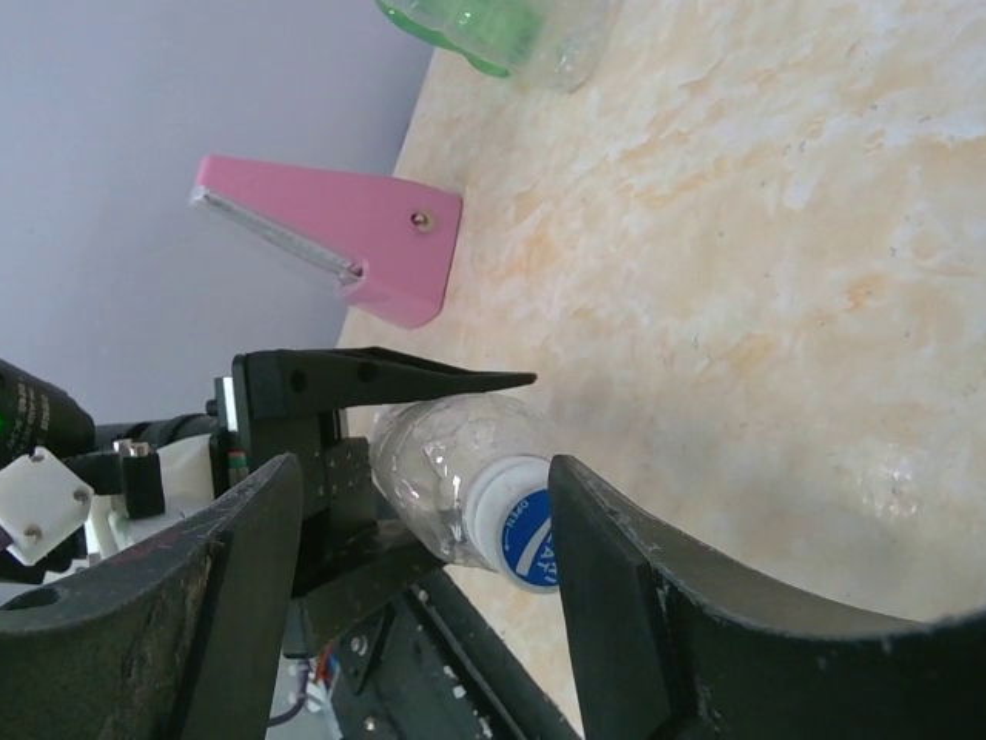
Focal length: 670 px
(1) to reach the bottle located at (464, 447) do the jaws go right? Answer yes or no.
Solution: Yes
(2) If the gripper moves 0.5 inches in the direction it points, is it still short of the bottle located at (464, 447), or not? Answer yes or no.
Solution: Yes
